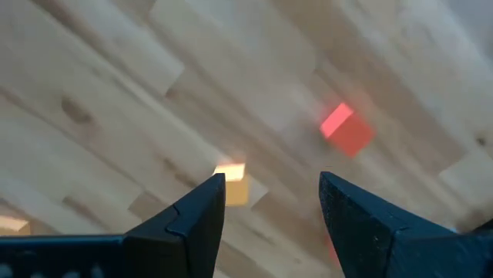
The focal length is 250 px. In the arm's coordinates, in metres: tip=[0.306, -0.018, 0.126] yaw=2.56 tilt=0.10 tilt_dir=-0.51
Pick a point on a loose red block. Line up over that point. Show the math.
Loose red block: at (347, 129)
Where the gripper would land: (276, 107)
Error right in the picture ≈ 0.060 m
Error up in the picture ≈ -0.010 m
Picture right, in the arm's axes = (cos(yaw), sin(yaw)) = (cos(2.56), sin(2.56)) = (-0.836, 0.549)
Picture up, in the arm's axes = (-sin(yaw), cos(yaw)) = (-0.549, -0.836)
Move = error right × picture right + error up × picture up = 0.060 × (-0.836, 0.549) + (-0.010) × (-0.549, -0.836) = (-0.045, 0.041) m
Target = tip + move = (0.306, -0.018) + (-0.045, 0.041) = (0.261, 0.023) m
Distance to move = √((-0.045)² + 0.041²) = 0.061 m
Lined up to begin with (within 0.02 m)? 0.061 ≥ 0.02, so no
